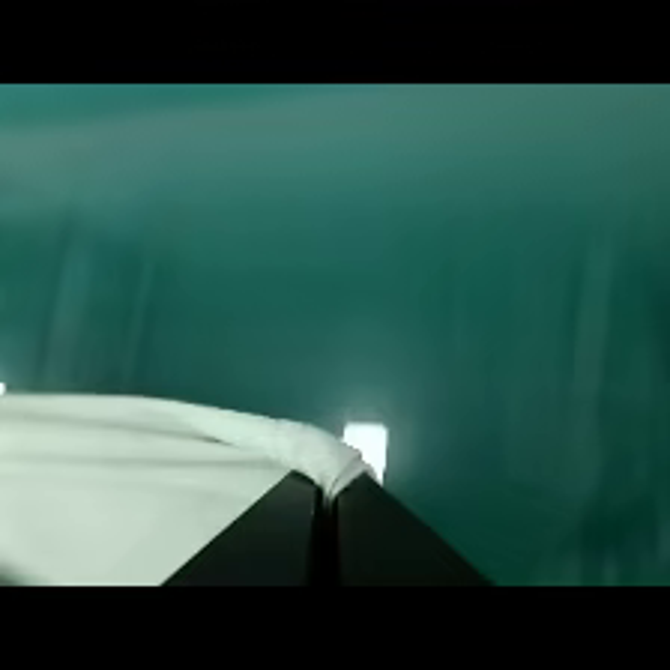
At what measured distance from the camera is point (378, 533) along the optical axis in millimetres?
123

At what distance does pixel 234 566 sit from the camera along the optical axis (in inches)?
4.27

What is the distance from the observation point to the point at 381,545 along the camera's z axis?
0.12 meters

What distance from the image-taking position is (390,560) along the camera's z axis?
0.371 ft

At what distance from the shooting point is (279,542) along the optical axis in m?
0.12

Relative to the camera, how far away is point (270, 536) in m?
0.12

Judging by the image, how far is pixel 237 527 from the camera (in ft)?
0.41

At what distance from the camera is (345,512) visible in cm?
13.6
